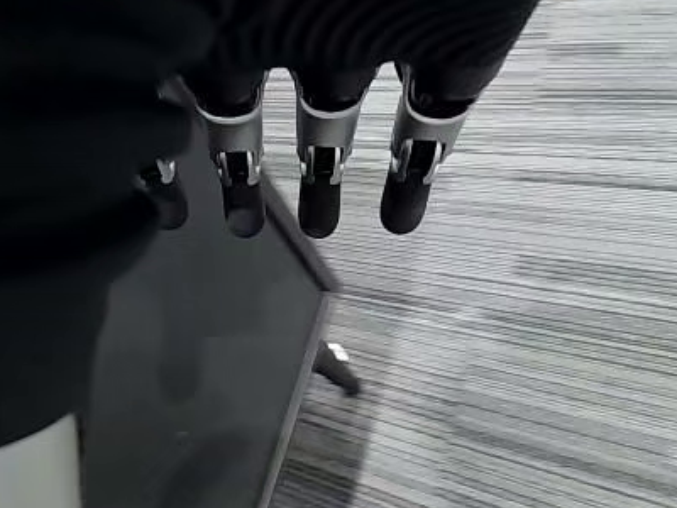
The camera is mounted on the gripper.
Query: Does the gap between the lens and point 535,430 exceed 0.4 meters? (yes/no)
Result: yes
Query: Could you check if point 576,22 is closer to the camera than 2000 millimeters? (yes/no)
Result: yes
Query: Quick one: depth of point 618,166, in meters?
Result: 0.693 meters
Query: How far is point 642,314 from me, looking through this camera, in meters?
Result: 0.598 meters
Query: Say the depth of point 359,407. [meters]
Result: 0.630 meters
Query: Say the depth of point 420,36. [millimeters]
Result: 88 millimeters
